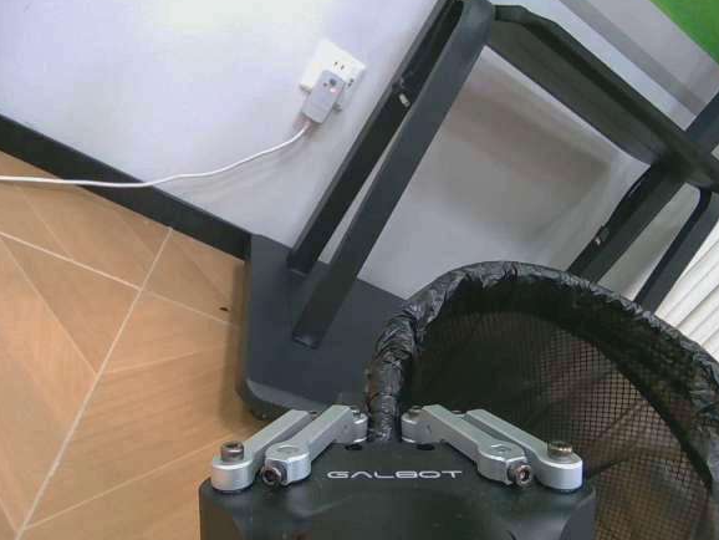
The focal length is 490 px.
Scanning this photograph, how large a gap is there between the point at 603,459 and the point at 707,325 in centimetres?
99.3

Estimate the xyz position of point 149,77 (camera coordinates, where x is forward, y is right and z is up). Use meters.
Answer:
(0.824, -0.352, 0.323)

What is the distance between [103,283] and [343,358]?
0.37 metres

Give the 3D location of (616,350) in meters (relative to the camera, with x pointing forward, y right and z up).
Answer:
(0.266, 0.140, -0.044)

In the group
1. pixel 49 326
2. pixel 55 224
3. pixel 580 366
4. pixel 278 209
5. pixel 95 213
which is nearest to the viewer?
pixel 580 366

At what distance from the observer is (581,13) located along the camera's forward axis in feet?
2.83

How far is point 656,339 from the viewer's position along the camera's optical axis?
25.6 centimetres

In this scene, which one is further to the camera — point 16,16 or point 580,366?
point 16,16

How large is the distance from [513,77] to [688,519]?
0.83 metres

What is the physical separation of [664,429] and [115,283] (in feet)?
2.31

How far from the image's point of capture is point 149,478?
49.1 cm

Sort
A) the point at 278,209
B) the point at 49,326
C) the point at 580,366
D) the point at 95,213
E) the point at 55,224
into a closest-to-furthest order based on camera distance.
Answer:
the point at 580,366 < the point at 49,326 < the point at 55,224 < the point at 95,213 < the point at 278,209

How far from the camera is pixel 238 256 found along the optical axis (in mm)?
987

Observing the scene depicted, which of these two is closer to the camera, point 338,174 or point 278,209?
point 338,174

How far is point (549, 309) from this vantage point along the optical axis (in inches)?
10.44

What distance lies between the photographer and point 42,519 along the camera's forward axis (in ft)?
1.33

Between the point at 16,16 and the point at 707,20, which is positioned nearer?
the point at 16,16

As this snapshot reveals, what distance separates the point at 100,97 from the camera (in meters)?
0.83

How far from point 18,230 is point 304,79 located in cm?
50.7

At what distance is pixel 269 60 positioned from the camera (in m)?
0.83

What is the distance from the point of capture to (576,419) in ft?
0.89

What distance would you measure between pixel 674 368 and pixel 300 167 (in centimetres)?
76.7

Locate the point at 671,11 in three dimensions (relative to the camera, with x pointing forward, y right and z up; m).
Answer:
(0.880, 0.551, 0.457)
